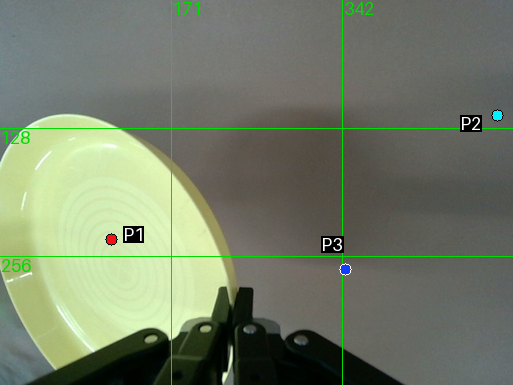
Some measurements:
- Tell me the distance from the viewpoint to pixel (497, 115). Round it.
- Looks like 11 in.
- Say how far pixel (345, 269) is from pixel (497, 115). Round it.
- It comes to 9 in.
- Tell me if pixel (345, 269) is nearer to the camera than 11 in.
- No
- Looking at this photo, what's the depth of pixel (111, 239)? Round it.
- Roughly 8 in.
